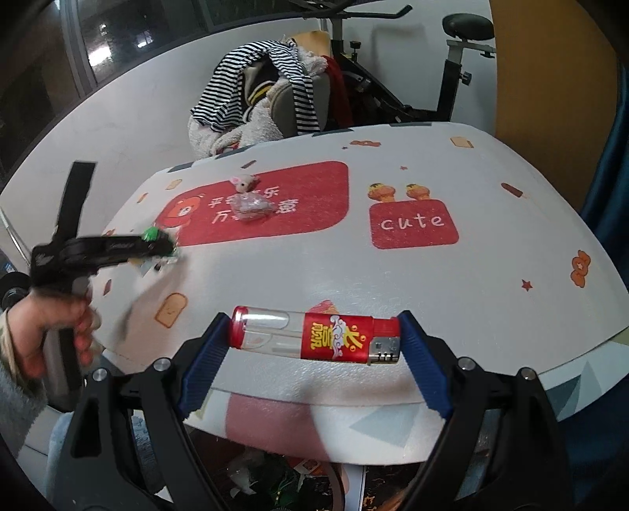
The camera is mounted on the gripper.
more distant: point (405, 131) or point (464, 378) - point (405, 131)
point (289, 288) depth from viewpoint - 223 millimeters
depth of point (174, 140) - 936 millimeters
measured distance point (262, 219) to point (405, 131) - 350 millimeters
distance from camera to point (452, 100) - 656 millimeters
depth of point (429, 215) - 247 millimeters
